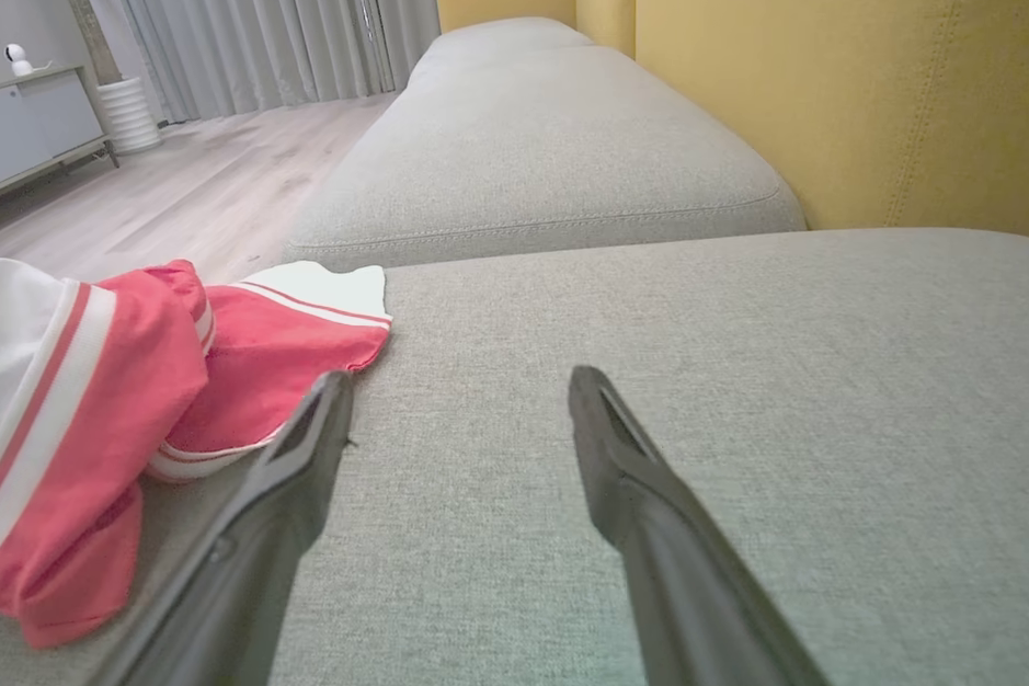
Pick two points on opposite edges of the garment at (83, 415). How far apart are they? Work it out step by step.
Real span ≈ 11.8 cm
Edges: (82, 636), (84, 282)
Span in the image = √((84 - 82)² + (636 - 282)²) = 354 px
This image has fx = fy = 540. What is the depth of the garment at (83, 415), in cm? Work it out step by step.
Distance = focal length × real span / span in the image = 540 × 11.8 / 354 = 18.0 cm
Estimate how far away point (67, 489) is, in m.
0.170
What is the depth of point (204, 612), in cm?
6.1
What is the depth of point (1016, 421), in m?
0.193
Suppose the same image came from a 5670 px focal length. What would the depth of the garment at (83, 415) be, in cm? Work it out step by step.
Distance = focal length × real span / span in the image = 5670 × 11.8 / 354 = 189.0 cm
